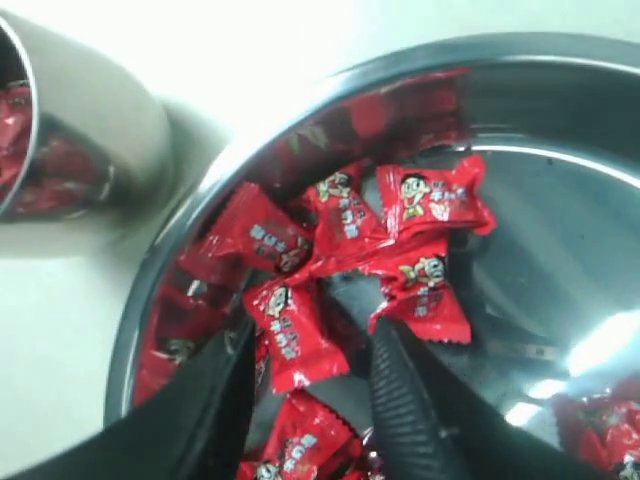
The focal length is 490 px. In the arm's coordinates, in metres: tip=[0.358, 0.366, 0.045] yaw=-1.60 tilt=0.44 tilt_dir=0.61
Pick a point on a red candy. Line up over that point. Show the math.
Red candy: pixel (305, 357)
Going straight down, the gripper lands at: (354, 309)
Offset right in the picture ≈ -0.014 m
Offset up in the picture ≈ -0.014 m
Picture right, in the arm's axes = (cos(yaw), sin(yaw)) = (cos(-1.60), sin(-1.60)) = (-0.029, -1.000)
Picture up, in the arm's axes = (-sin(yaw), cos(yaw)) = (1.000, -0.029)
Move = offset right * picture right + offset up * picture up = -0.014 * (-0.029, -1.000) + (-0.014) * (1.000, -0.029) = (-0.014, 0.014) m
Target = tip + move = (0.358, 0.366) + (-0.014, 0.014) = (0.344, 0.380) m
Length of the move = sqrt((-0.014)^2 + 0.014^2) = 0.01980 m
Lined up before the move (within 0.02 m)? 0.01980 < 0.02, so yes
